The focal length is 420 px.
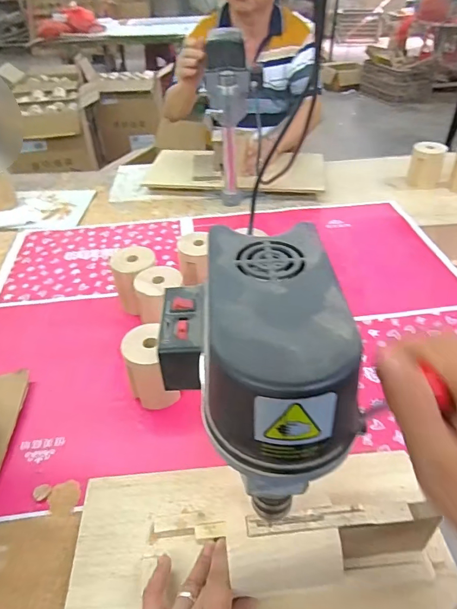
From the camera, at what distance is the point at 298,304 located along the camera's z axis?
237mm

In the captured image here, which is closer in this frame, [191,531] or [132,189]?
[191,531]

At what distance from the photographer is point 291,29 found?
1240mm

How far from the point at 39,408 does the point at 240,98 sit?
0.739m

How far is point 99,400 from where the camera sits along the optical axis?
2.058 ft

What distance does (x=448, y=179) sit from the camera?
3.513ft

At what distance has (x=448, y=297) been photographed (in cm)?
77.7

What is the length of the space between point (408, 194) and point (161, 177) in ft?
2.137

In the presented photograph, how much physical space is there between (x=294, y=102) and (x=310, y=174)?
363 mm

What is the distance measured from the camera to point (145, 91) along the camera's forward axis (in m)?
2.603

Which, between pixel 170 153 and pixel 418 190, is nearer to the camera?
pixel 418 190

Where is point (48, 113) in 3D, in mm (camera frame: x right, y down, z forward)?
(-898, -952, 2075)

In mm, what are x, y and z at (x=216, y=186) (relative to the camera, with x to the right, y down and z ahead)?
(-31, -313, 1102)

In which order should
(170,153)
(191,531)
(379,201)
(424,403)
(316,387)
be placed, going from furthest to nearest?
(170,153)
(379,201)
(191,531)
(424,403)
(316,387)

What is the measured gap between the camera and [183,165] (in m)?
1.162

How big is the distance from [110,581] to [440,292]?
708 millimetres

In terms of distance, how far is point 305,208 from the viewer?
1027 millimetres

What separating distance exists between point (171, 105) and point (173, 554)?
112.5 centimetres

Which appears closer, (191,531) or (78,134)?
(191,531)

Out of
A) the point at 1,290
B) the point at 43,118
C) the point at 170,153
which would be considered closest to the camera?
the point at 1,290

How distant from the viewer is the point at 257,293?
0.246 metres

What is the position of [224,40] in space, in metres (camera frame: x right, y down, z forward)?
(-0.008, -0.543, 0.855)

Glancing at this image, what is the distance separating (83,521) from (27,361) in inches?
12.86
